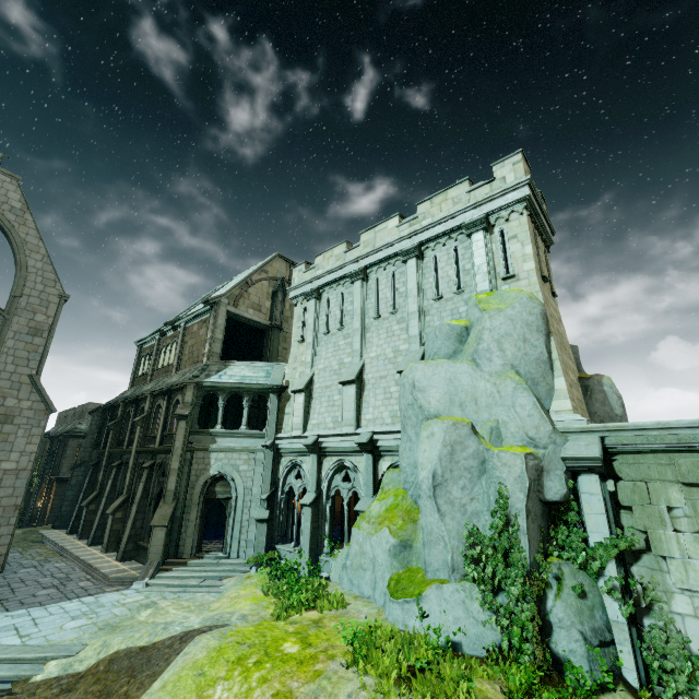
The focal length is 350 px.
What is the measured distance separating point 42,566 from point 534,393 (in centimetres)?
2407

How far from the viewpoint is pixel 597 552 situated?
8609 mm

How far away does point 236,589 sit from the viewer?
47.0ft

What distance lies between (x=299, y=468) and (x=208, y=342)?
989cm

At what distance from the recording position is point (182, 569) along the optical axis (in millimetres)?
15836

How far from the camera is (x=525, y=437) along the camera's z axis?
31.9ft

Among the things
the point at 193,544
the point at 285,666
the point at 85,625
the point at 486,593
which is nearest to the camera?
the point at 285,666

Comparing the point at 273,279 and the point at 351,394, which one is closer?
the point at 351,394

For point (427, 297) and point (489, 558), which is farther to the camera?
point (427, 297)

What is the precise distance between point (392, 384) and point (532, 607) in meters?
8.64

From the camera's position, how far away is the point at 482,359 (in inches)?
445

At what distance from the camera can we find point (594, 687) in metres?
7.08

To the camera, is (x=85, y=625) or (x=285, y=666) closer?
(x=285, y=666)

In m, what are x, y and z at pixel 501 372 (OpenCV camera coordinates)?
(4.77, 0.74, 10.95)

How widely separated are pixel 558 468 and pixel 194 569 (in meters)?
15.7

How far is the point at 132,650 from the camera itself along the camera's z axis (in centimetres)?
901

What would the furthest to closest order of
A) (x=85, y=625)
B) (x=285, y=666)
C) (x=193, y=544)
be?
(x=193, y=544)
(x=85, y=625)
(x=285, y=666)

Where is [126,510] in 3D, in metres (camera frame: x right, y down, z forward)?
(-12.91, 9.31, 20.20)

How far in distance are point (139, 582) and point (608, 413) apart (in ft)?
66.0

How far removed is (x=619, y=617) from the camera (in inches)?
322

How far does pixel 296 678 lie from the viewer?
713 centimetres

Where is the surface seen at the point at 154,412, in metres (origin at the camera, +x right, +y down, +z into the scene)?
(-12.14, 3.91, 21.77)

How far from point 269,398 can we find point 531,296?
13.6m
